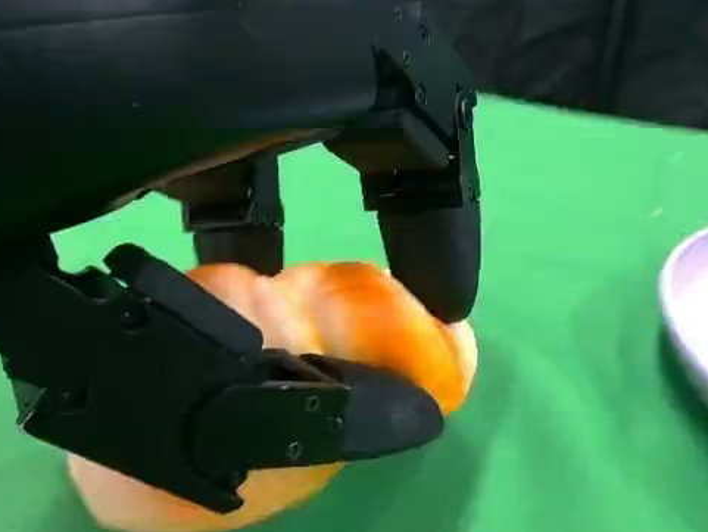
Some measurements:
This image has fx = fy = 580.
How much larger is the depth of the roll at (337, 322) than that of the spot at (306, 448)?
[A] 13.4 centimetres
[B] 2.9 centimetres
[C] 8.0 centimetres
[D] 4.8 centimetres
B
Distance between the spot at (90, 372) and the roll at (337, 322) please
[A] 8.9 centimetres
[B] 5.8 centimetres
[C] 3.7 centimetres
B
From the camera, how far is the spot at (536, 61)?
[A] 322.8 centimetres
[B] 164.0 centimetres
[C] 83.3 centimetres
C
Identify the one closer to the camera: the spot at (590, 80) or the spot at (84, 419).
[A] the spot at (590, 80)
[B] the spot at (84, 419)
B
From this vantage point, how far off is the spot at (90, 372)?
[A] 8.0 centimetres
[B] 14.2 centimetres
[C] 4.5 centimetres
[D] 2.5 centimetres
A
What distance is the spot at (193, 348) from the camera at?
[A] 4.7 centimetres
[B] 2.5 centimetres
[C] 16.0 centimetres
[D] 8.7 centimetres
D
